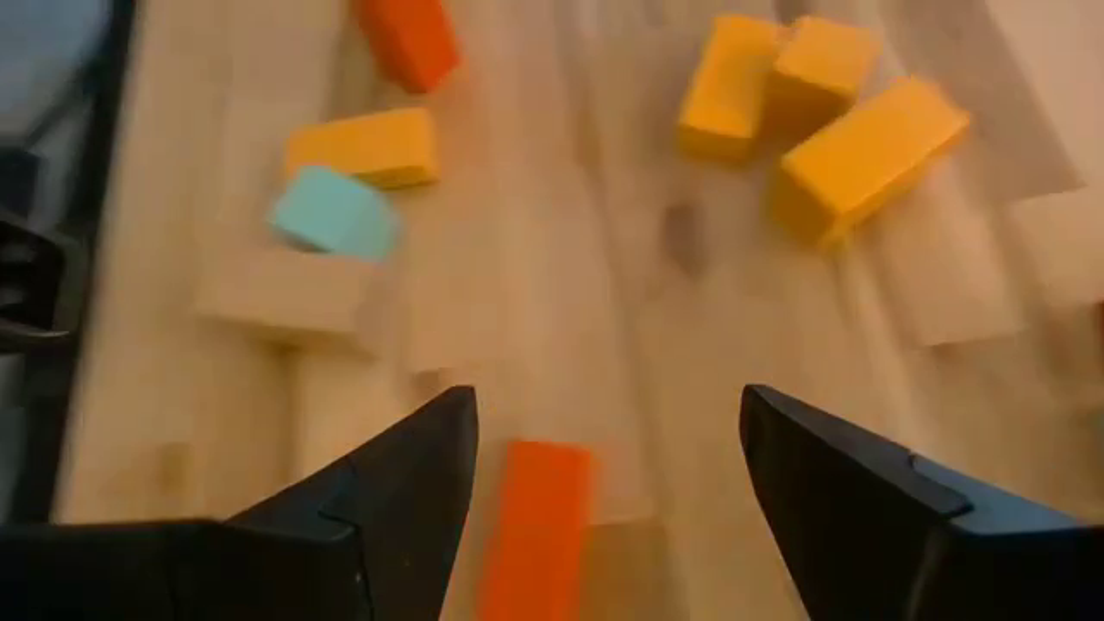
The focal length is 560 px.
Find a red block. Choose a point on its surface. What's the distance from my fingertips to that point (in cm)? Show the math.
Where the fingertips would meet: pixel (620, 408), depth: about 10.9 cm
Red block: pixel (537, 516), depth: about 17.7 cm
Ahead = object depth - fingertip depth = 17.7 - 10.9 = 6.8 cm
Right of the fingertips: about -1.9 cm
Down from the fingertips: about 4.6 cm
Total distance = sqrt(ahead^2 + right^2 + down^2) = sqrt(6.8^2 + (-1.9)^2 + 4.6^2) = 8.4 cm
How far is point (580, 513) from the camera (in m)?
0.178
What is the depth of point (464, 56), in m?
0.261
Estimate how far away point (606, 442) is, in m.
0.197
